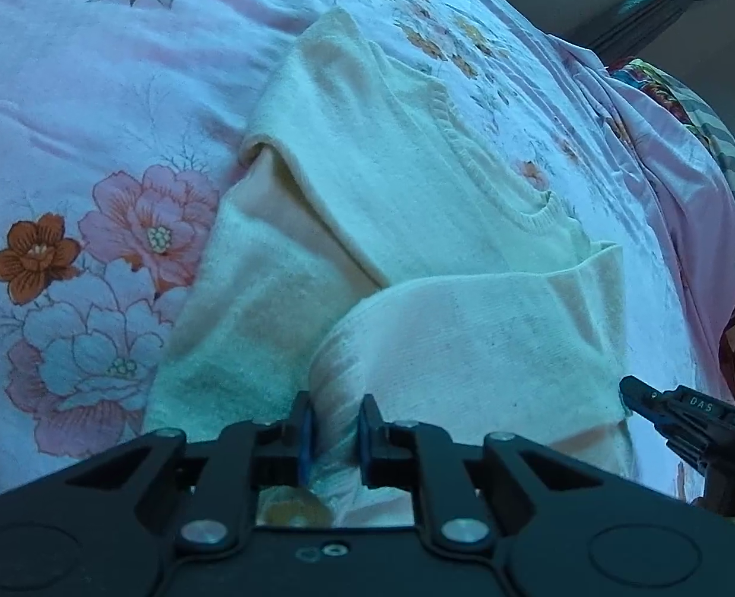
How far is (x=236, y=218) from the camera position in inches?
6.31

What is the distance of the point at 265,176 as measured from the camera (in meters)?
0.175

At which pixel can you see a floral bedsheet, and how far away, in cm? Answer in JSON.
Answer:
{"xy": [50, 75], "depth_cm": 14.0}

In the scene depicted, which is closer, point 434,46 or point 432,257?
point 432,257

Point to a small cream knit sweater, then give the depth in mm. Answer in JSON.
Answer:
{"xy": [406, 183], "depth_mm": 244}

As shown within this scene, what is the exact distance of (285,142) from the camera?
179 millimetres

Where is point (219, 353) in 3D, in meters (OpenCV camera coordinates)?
(-0.049, 0.018, 0.139)

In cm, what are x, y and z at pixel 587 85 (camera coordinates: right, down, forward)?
(53.7, -50.7, 88.0)

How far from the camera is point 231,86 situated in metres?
0.204

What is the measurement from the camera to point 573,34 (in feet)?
4.931

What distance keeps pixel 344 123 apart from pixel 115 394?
18.2cm

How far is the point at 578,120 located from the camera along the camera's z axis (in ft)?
2.239

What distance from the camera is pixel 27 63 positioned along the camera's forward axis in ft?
0.438

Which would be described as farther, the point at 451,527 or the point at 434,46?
the point at 434,46

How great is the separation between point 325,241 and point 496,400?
0.114 m

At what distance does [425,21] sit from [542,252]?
28.3cm

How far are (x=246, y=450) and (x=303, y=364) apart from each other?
0.072 metres

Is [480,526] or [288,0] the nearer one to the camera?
[480,526]

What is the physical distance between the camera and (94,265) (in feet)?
0.421
